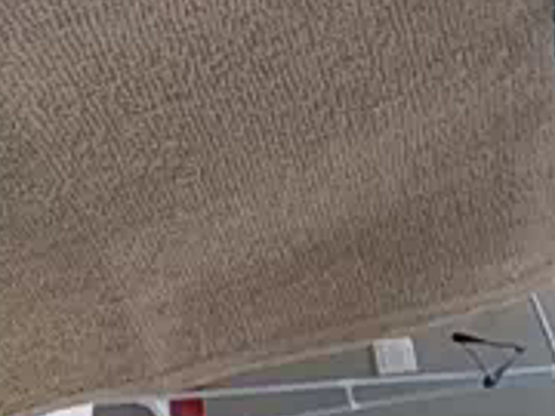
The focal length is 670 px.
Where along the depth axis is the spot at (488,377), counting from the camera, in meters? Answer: 1.705
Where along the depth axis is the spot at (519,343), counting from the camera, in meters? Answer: 2.101
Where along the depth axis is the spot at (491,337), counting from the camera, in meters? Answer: 2.134
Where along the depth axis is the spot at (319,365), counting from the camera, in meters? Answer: 2.187
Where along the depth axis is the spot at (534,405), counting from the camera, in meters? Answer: 1.984
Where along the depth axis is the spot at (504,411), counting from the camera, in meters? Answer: 1.986
